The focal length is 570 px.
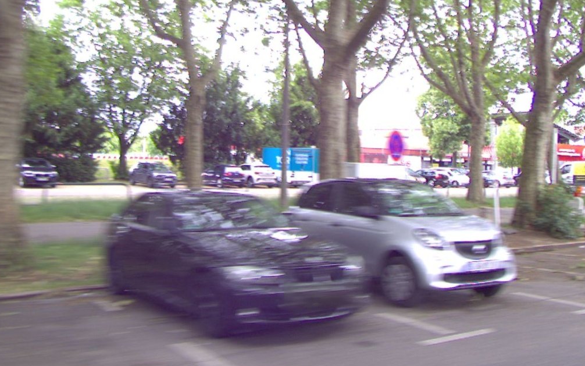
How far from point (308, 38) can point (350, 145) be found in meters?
9.63

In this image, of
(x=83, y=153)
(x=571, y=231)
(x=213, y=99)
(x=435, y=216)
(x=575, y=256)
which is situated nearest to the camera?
(x=435, y=216)

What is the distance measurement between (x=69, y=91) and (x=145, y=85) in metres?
4.86

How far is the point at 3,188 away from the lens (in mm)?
8625

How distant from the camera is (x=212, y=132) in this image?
40.8 m

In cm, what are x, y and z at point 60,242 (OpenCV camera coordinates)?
(-451, 112, 1077)

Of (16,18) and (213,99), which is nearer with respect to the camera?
(16,18)

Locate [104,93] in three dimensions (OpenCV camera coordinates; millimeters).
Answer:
(-12273, -5574, 36150)

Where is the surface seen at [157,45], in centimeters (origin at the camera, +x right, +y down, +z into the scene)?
(-958, -937, 3965)

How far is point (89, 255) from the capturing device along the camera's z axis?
32.7 feet

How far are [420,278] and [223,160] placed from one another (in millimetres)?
34976

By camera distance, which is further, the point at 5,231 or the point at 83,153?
the point at 83,153

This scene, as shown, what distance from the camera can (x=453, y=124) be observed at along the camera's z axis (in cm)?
5369

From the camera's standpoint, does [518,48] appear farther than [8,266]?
Yes

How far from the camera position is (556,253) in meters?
12.3

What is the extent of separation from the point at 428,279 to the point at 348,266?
133 centimetres

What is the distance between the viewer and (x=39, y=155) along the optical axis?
34176 mm

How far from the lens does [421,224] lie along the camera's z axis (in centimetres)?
701

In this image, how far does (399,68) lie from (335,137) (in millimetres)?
20751

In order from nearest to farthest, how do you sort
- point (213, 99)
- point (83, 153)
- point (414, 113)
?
point (83, 153) → point (213, 99) → point (414, 113)

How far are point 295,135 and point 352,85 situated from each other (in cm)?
2268

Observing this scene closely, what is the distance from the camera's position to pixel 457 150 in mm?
64635

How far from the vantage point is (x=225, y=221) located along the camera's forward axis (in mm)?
7723
